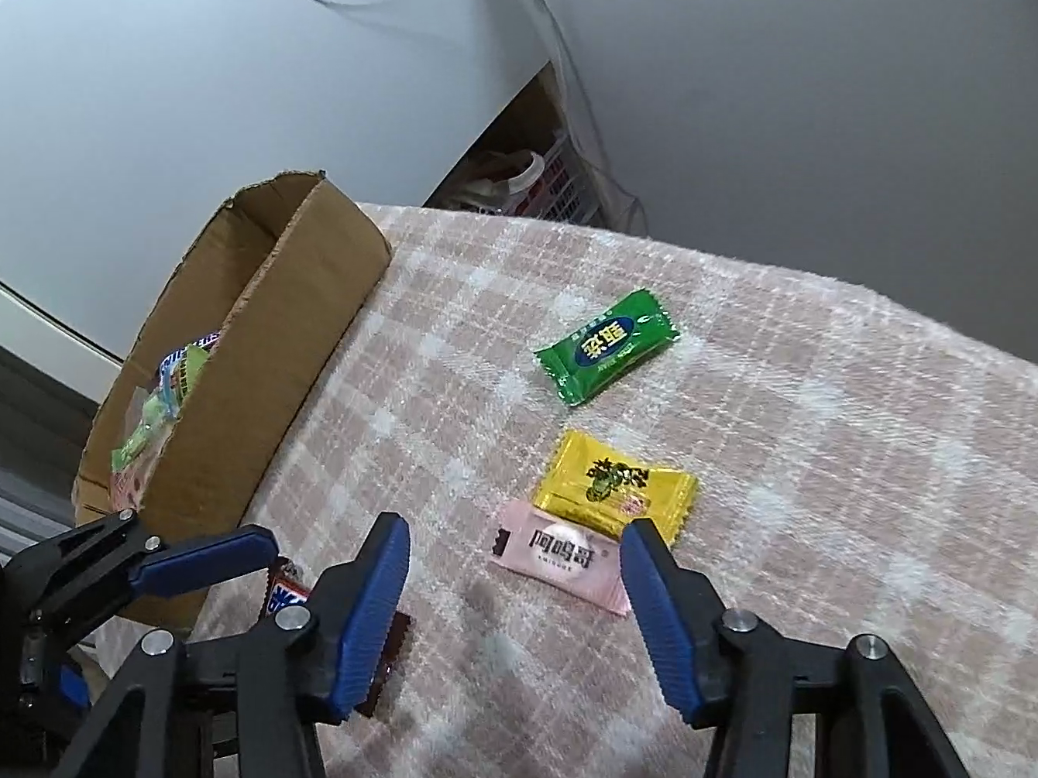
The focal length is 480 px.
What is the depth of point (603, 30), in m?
0.451
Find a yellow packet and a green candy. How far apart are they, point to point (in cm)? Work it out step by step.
Yellow packet: at (592, 487), depth ≈ 13.6 cm
Green candy: at (636, 326), depth ≈ 15.5 cm
Difference in the image plane ≈ 5.3 cm
Depth difference = 15.5 - 13.6 = 1.9 cm
Distance = √(difference in the image plane² + depth difference²) = √(5.3² + 1.9²) = 5.6 cm
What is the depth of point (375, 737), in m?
0.138
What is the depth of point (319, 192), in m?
0.194
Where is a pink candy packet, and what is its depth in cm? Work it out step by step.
Location: (541, 546)
Edges: (554, 585), (579, 525)
Apparent size = √((579 - 554)² + (585 - 525)²) = 65 px
Real size ≈ 1.9 cm
Distance from the camera = focal length · real size / apparent size = 480 · 1.9 / 65 = 14.0 cm
